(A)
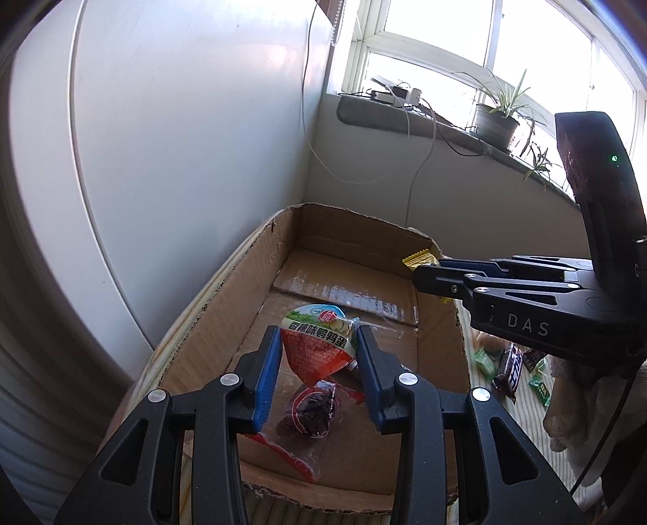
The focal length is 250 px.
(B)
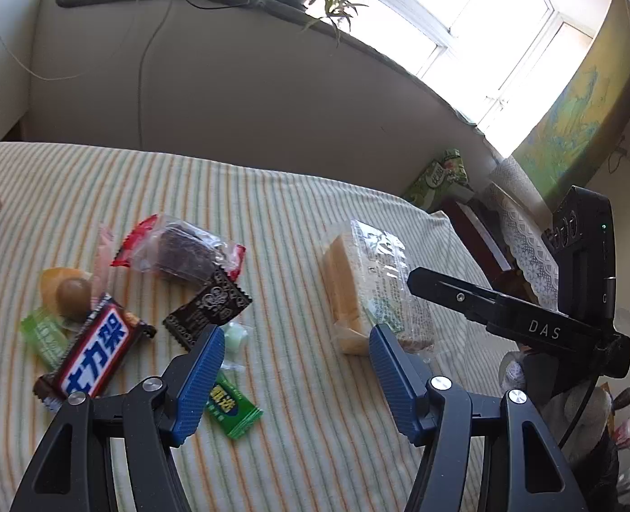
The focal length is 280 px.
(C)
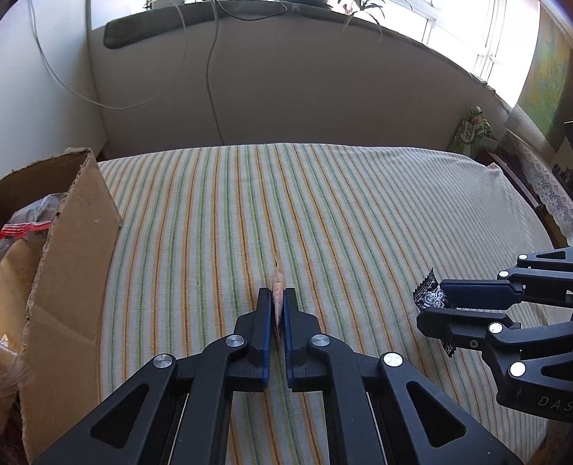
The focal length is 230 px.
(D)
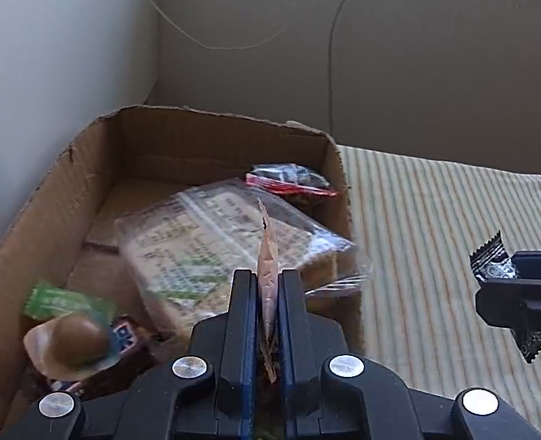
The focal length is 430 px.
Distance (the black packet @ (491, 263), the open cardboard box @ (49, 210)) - 8.9 inches
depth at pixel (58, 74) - 13.7 inches
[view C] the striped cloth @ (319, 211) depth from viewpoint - 6.8 inches
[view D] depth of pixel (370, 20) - 24.4 inches
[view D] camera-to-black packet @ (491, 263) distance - 6.1 inches
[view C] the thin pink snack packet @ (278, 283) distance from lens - 4.9 inches
